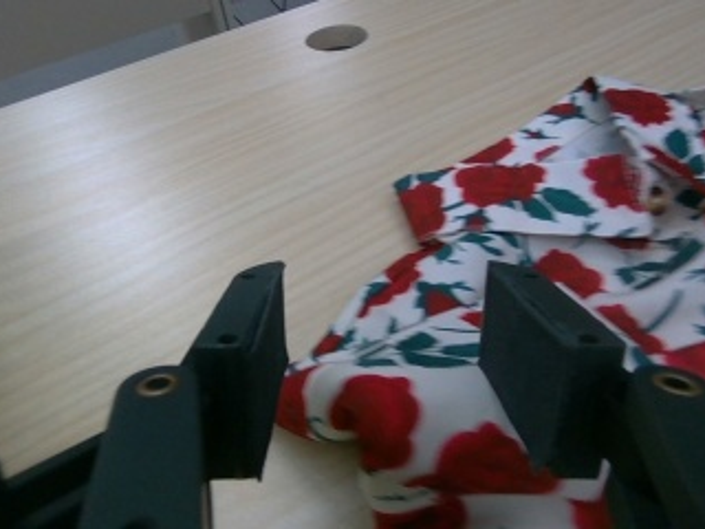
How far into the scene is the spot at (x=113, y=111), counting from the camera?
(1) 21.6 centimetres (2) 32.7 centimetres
2
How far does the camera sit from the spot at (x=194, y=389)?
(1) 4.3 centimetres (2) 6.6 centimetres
2
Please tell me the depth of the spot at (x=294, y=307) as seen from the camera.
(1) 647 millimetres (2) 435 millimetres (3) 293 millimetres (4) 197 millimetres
4
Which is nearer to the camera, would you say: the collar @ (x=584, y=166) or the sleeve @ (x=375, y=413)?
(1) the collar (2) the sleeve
2
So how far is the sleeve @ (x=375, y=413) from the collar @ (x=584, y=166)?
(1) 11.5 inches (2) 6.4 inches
2
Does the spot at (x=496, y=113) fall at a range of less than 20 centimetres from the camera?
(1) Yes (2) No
2
